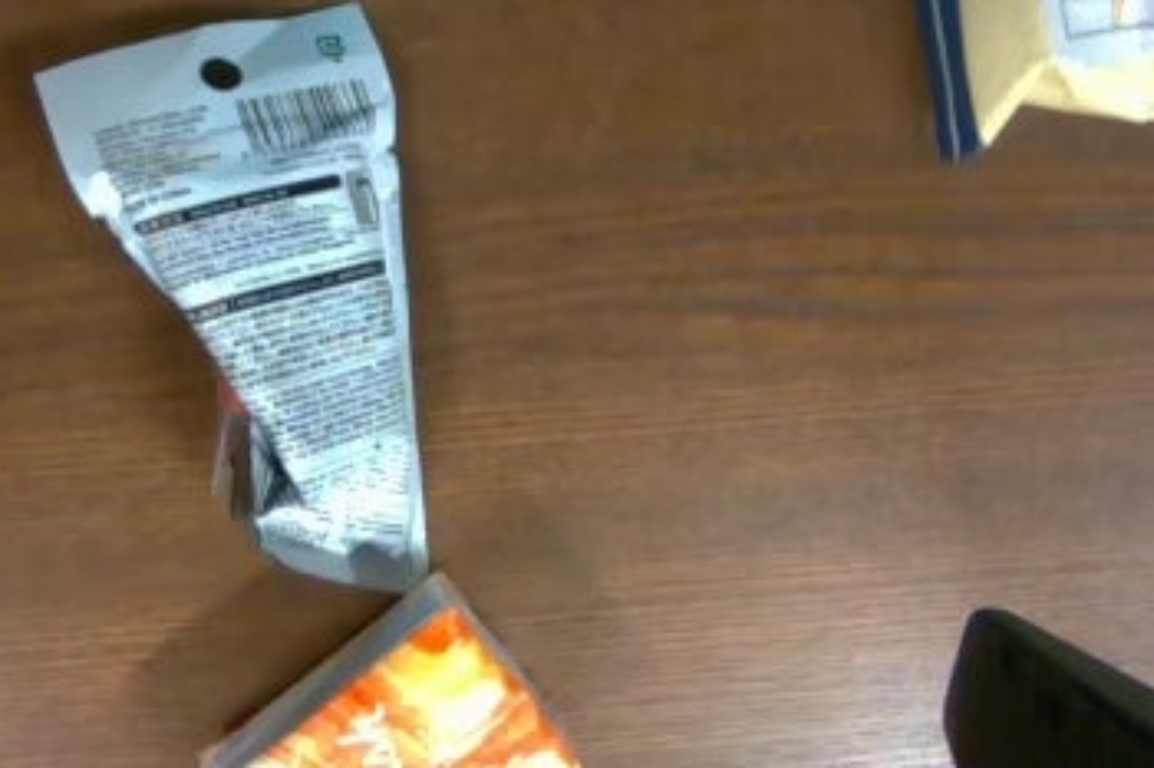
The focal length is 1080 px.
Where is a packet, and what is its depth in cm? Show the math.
Location: (225, 120)
Opposite edges: (197, 30), (368, 585)
Span in pixels = √((368 - 197)² + (585 - 30)²) = 581 px
Actual span ≈ 13.6 cm
Distance = focal length × actual span / span in pixels = 1080 × 13.6 / 581 = 25.3 cm
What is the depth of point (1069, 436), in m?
0.28
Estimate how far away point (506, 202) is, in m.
0.27
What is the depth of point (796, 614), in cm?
27.4
